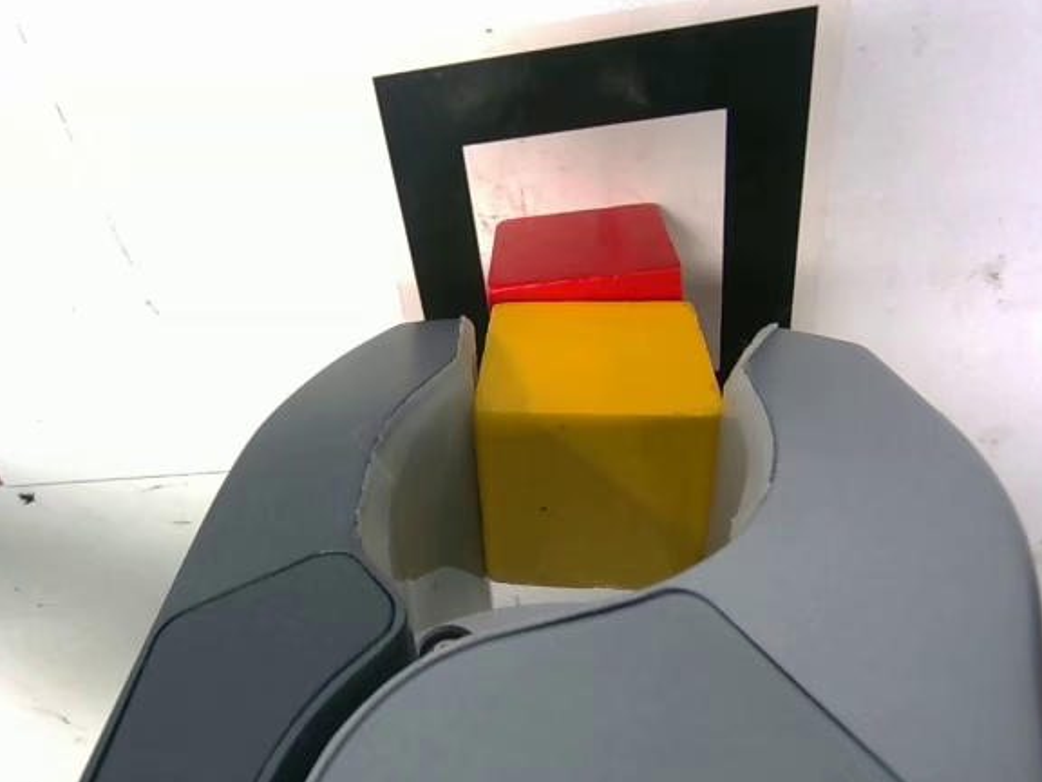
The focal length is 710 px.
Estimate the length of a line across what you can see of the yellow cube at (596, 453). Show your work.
Real size ≈ 5.2 cm
Opposite edges: (596, 303), (596, 585)
Apparent size = 585 - 303 = 282 px
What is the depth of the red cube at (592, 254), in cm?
15.0
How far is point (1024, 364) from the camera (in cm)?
18.8
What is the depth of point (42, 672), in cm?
30.6
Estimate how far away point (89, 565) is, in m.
0.26
